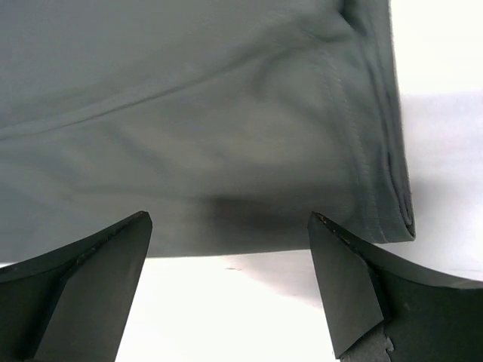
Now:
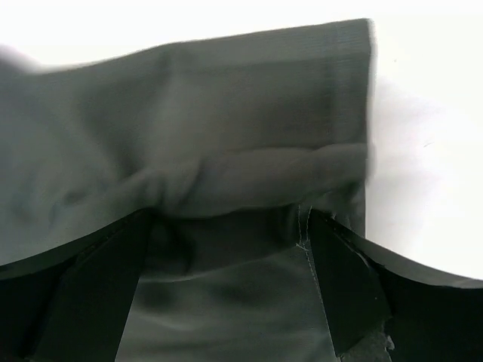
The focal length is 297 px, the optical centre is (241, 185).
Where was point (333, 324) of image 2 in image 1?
on the gripper
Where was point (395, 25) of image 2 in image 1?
out of view
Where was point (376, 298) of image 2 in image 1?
on the gripper
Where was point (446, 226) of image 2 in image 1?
[457, 138]
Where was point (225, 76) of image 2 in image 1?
out of view
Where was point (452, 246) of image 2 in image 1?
[465, 164]
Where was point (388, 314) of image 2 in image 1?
on the gripper
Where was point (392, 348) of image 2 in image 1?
on the gripper
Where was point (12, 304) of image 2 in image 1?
on the gripper
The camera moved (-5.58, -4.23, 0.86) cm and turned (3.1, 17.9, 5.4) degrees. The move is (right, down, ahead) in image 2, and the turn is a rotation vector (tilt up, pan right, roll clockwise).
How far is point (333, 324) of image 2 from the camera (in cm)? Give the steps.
Match in image 1: it moves with the camera, so can't triangulate
Depth by eye ≈ 11.3 cm
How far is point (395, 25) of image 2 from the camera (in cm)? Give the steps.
Match in image 1: out of view, so can't triangulate
Depth by eye ≈ 12.4 cm
